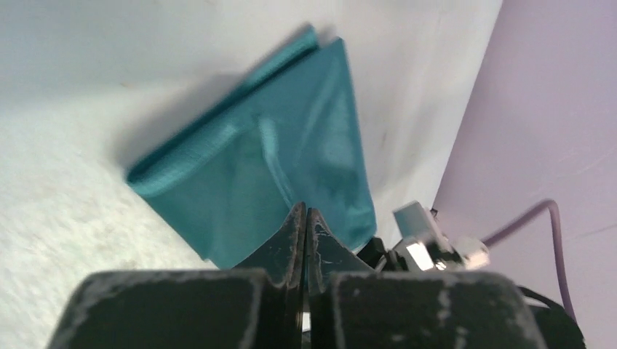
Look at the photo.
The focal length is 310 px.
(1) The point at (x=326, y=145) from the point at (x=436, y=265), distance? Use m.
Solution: 0.125
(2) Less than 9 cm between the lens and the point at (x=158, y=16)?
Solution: No
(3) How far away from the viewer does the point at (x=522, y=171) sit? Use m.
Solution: 0.606
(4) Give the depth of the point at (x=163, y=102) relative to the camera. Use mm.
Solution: 150
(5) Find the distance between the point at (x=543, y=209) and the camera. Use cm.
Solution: 60.3
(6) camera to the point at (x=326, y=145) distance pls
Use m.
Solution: 0.263
